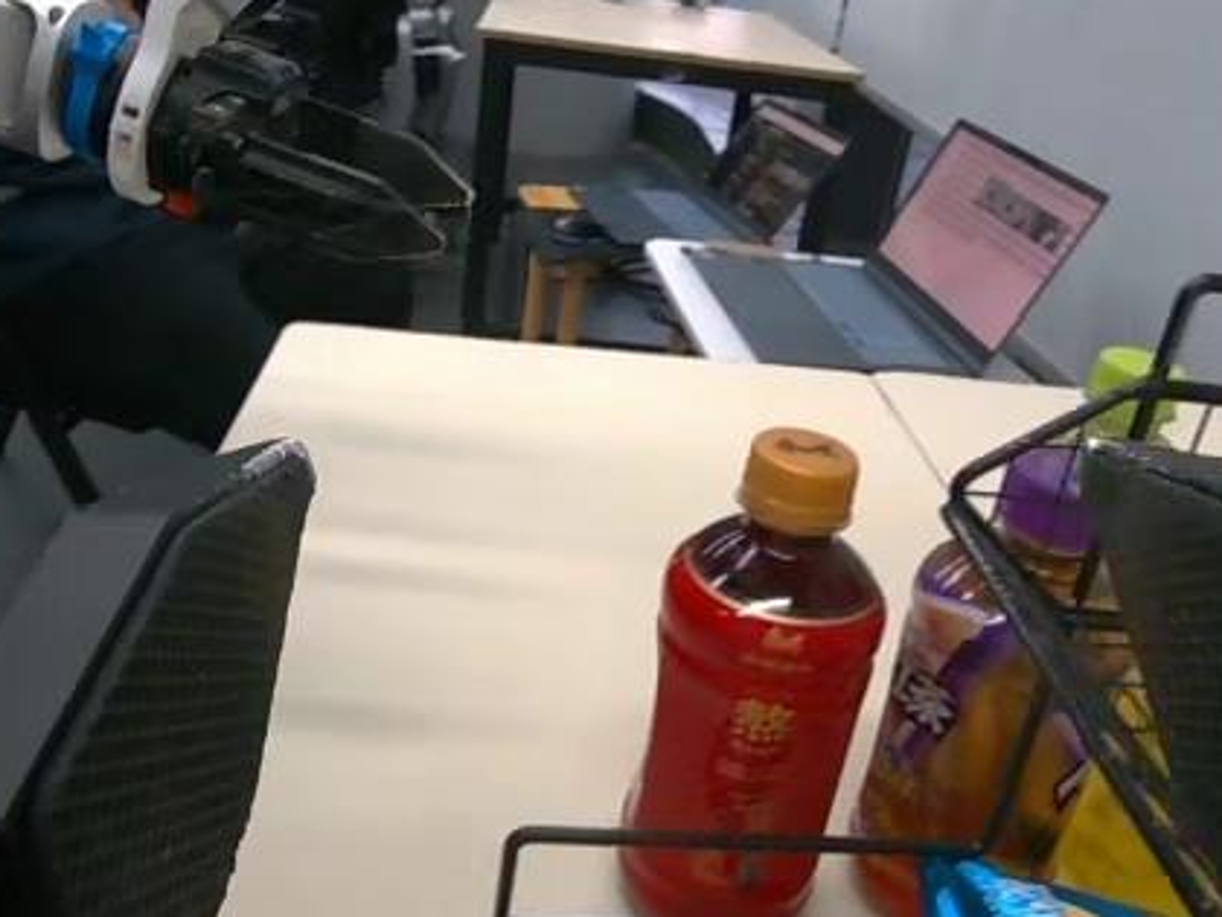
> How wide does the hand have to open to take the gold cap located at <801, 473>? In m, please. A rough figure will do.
0.03 meters
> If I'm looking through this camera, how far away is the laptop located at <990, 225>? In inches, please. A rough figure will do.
51 inches
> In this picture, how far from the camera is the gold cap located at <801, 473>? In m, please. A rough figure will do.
0.30 meters
